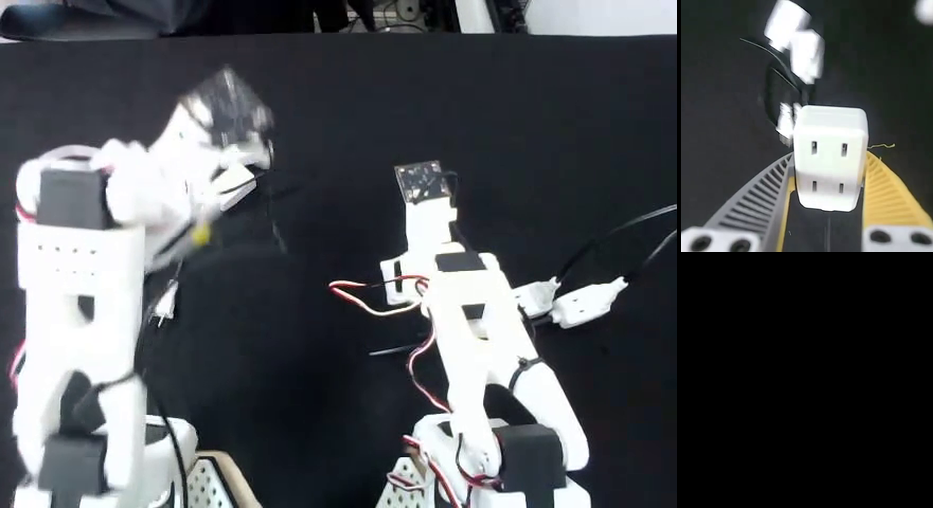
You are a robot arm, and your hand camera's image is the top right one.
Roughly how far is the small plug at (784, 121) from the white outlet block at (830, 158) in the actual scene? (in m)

0.203 meters.

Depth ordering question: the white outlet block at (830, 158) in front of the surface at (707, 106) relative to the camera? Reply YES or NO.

YES.

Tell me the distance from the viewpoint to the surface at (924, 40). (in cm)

24.8 centimeters.

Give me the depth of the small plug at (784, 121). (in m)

0.309 meters.

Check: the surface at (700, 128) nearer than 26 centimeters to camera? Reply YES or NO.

NO.

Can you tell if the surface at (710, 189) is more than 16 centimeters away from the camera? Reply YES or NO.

YES.

